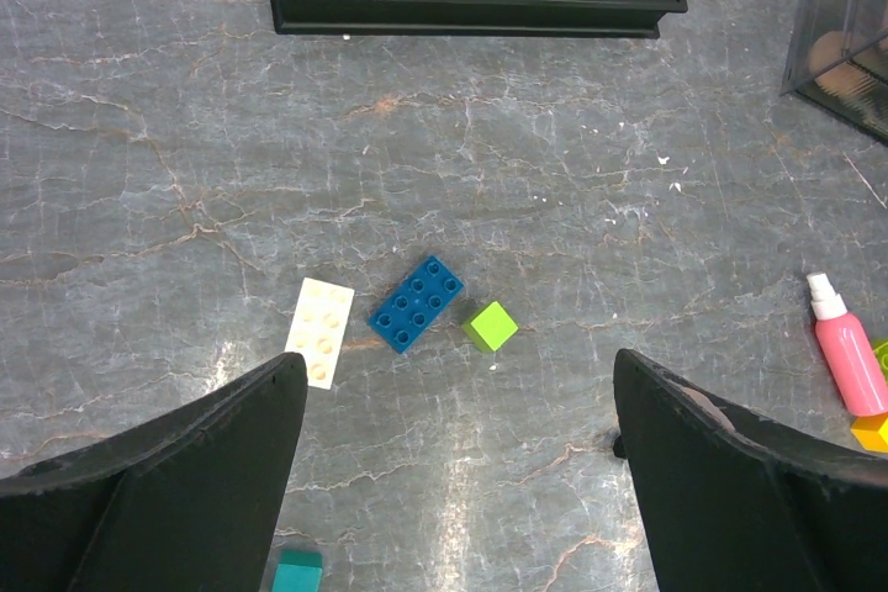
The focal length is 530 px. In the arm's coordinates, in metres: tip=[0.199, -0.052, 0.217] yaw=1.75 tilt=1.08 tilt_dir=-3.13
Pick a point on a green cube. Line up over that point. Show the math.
Green cube: pixel (490, 327)
Spot straight below the gripper: (370, 379)
Gap right in the image ≈ 0.075 m
Gap up in the image ≈ 0.033 m
Image right, in the arm's axes = (cos(yaw), sin(yaw)) = (cos(1.75), sin(1.75)) = (-0.178, 0.984)
Image up, in the arm's axes = (-sin(yaw), cos(yaw)) = (-0.984, -0.178)
Move = gap right · image right + gap up · image up = 0.075 · (-0.178, 0.984) + 0.033 · (-0.984, -0.178) = (-0.046, 0.068) m
Target = tip + move = (0.199, -0.052) + (-0.046, 0.068) = (0.153, 0.016) m
Length of the move = √((-0.046)² + 0.068²) = 0.082 m
Lined up already (within 0.02 m)? 0.082 ≥ 0.02, so no
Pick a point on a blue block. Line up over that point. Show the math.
Blue block: pixel (415, 305)
Spot straight below the gripper: (370, 379)
Gap right in the image ≈ 0.027 m
Gap up in the image ≈ 0.048 m
Image right, in the arm's axes = (cos(yaw), sin(yaw)) = (cos(1.75), sin(1.75)) = (-0.178, 0.984)
Image up, in the arm's axes = (-sin(yaw), cos(yaw)) = (-0.984, -0.178)
Move = gap right · image right + gap up · image up = 0.027 · (-0.178, 0.984) + 0.048 · (-0.984, -0.178) = (-0.052, 0.018) m
Target = tip + move = (0.199, -0.052) + (-0.052, 0.018) = (0.147, -0.034) m
Length of the move = √((-0.052)² + 0.018²) = 0.055 m
Lined up already (within 0.02 m)? 0.055 ≥ 0.02, so no
